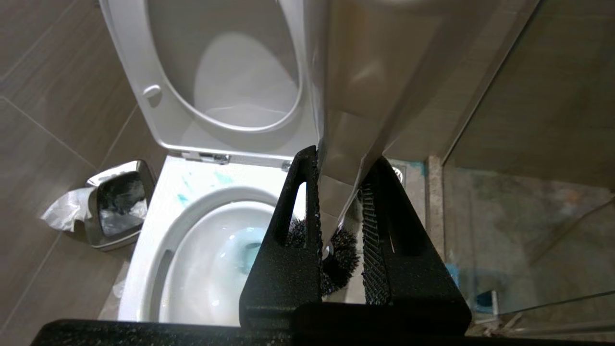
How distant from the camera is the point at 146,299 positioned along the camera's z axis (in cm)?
54.8

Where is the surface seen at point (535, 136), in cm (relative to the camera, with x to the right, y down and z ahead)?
(62.9, -9.8, 84.6)

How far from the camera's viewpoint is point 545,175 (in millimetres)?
949

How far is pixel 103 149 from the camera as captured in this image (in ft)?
2.858

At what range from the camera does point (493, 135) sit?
871 mm

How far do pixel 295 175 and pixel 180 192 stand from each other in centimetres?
58.9

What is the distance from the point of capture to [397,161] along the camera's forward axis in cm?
111.5

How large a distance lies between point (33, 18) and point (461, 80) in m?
0.967

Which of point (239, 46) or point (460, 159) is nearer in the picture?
point (239, 46)

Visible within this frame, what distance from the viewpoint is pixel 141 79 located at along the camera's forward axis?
1.696 feet

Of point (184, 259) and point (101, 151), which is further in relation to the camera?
point (101, 151)

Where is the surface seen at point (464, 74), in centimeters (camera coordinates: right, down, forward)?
(38.0, -23.4, 74.5)

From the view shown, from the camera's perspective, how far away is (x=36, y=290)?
741 millimetres

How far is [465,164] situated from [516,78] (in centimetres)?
33.2

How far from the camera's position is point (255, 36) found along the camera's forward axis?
452mm

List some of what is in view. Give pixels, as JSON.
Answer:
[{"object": "handle", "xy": [346, 95]}]

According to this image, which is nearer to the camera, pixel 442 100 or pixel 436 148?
pixel 442 100

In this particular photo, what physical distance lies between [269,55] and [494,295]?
0.628 meters
